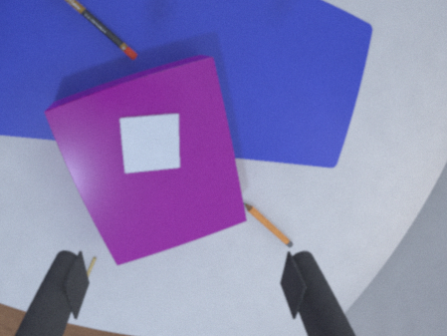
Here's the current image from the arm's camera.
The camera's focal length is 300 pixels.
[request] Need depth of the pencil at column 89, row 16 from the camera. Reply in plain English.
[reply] The range from the camera to the pencil at column 89, row 16 is 0.25 m.
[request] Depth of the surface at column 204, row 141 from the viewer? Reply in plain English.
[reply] The camera sees the surface at column 204, row 141 at a depth of 0.30 m.
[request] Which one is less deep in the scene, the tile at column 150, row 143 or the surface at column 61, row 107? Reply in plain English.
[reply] Of the tile at column 150, row 143 and the surface at column 61, row 107, the camera is closer to the surface at column 61, row 107.
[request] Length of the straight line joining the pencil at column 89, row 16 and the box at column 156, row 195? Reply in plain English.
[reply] Taking depth into account, the pencil at column 89, row 16 and the box at column 156, row 195 are 0.20 m apart.
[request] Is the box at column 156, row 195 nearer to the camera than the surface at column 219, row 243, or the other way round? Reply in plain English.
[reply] From the camera's viewpoint, the closer of the surface at column 219, row 243 and the box at column 156, row 195 is the box at column 156, row 195.
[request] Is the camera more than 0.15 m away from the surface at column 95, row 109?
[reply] Yes.
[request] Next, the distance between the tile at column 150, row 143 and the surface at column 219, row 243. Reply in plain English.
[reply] Going straight from the tile at column 150, row 143 to the surface at column 219, row 243 covers 0.21 m.
